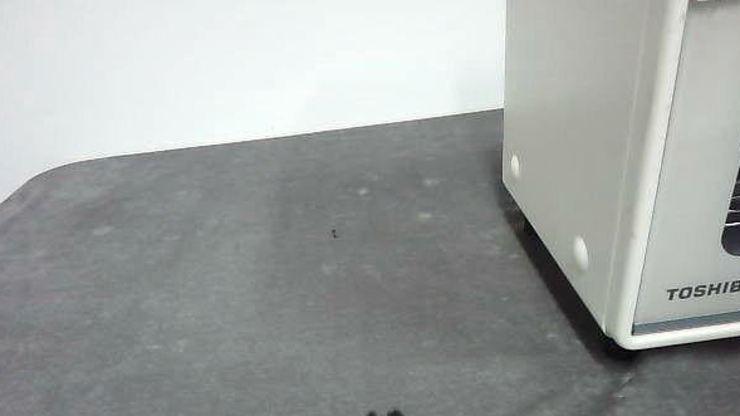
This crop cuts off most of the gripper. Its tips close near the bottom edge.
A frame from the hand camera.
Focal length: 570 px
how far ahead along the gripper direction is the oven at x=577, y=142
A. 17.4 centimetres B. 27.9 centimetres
A. 17.4 centimetres
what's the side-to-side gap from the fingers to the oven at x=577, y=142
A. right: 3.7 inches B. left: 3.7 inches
A. right: 3.7 inches
